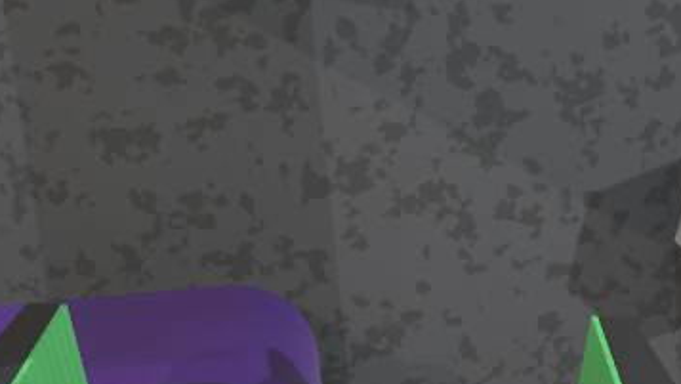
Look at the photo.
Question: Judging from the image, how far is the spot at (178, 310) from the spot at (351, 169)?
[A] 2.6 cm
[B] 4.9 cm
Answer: [B] 4.9 cm

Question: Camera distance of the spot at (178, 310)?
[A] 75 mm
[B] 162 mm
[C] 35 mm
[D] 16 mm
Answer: [B] 162 mm

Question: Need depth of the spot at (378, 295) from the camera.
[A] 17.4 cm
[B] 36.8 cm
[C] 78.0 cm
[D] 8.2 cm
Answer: [A] 17.4 cm

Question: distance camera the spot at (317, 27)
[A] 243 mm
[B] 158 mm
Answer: [B] 158 mm

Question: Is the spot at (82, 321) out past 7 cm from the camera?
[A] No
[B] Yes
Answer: [B] Yes

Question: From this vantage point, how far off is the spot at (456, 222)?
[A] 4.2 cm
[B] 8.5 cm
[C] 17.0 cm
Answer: [C] 17.0 cm

